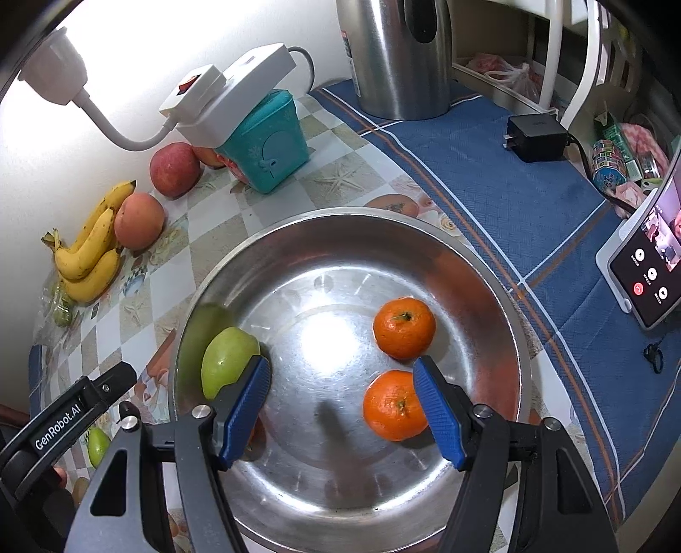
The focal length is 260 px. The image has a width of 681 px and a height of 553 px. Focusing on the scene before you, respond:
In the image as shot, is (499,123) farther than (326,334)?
Yes

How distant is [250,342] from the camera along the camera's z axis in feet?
0.537

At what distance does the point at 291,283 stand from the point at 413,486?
0.168 m

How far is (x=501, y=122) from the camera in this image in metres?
0.227

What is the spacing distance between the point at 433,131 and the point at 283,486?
14.13 inches

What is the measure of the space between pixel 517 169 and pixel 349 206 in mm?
180

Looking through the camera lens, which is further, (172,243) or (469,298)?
(172,243)

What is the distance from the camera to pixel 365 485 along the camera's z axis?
134 millimetres

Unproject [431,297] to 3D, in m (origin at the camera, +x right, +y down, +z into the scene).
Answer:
(0.062, 0.003, 0.168)

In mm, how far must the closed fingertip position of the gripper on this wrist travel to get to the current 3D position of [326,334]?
51

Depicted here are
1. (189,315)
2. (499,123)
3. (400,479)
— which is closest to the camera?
(400,479)

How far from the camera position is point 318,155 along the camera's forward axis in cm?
25.3

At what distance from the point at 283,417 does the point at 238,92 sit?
243 mm

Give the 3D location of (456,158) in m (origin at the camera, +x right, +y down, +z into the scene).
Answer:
(0.116, -0.133, 0.215)

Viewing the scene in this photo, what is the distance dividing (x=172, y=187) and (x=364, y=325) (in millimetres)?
294

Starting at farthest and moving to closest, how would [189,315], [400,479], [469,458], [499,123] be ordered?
[499,123] > [189,315] > [400,479] > [469,458]

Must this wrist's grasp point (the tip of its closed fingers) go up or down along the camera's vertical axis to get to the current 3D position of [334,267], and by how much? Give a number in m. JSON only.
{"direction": "up", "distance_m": 0.055}

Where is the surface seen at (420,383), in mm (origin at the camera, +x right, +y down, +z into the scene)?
(35, 39, 104)

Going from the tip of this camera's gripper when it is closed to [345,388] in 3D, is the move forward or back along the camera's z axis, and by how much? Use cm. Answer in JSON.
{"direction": "forward", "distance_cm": 3.3}

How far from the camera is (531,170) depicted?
7.59 inches

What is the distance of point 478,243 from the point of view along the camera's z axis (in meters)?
0.178

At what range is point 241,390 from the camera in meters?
0.085

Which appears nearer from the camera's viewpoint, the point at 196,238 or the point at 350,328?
the point at 350,328

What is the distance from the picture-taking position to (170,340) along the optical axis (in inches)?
8.10

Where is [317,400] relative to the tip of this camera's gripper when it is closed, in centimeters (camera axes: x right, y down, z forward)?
(-1.6, 3.6, 3.4)

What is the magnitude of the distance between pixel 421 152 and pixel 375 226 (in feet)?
0.416

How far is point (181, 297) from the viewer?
8.65 inches
